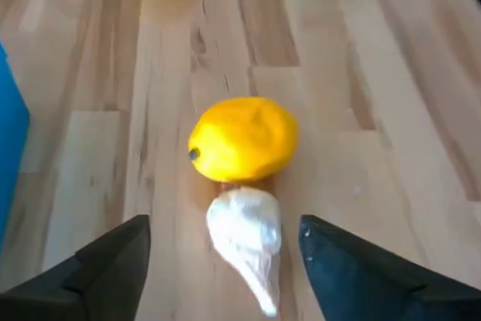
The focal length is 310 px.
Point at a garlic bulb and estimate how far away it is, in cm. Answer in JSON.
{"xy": [246, 237], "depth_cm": 16.4}
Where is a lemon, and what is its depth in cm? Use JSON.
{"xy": [241, 138], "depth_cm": 16.2}
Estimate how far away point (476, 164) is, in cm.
21.0
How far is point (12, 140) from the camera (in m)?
0.192
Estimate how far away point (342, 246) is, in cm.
8.0
